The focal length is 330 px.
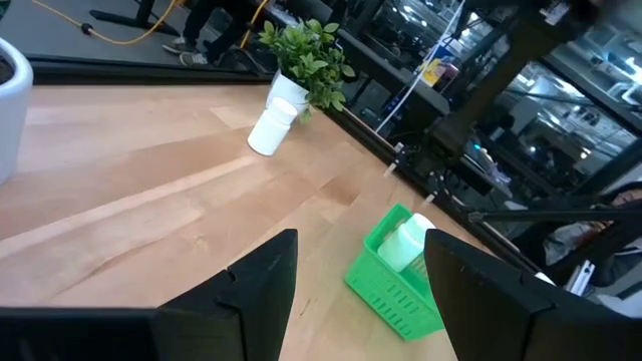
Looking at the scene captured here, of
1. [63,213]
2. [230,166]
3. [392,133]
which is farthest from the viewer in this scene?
[392,133]

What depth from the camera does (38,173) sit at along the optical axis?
0.771ft

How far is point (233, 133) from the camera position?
1.465 ft

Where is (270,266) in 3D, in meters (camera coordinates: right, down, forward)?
(-0.013, 0.019, 0.076)

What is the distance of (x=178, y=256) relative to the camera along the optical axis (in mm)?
253

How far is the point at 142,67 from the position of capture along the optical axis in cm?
40.2

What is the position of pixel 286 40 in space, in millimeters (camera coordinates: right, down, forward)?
(-61, -233, 525)

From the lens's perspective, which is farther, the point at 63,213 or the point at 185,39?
the point at 185,39

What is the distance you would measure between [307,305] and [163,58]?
7.859 ft

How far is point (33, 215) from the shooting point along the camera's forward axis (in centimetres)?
21.2

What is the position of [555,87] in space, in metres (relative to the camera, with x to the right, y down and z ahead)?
(1.875, -0.783, 2.605)

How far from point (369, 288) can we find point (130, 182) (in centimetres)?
24.2

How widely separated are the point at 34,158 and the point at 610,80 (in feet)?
11.227

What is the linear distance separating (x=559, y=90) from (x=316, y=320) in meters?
3.129

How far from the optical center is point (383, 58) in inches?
43.04

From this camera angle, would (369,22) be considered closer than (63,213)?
No

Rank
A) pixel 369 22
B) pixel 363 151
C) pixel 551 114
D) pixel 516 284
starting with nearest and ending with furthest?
pixel 516 284 < pixel 363 151 < pixel 369 22 < pixel 551 114

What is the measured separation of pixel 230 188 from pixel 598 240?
0.788m

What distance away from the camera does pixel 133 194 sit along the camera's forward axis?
271mm

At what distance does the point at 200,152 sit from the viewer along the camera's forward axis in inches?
14.48

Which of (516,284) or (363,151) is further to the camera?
(363,151)

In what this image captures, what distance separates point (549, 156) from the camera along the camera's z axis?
2732 mm

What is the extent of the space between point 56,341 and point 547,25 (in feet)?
2.055
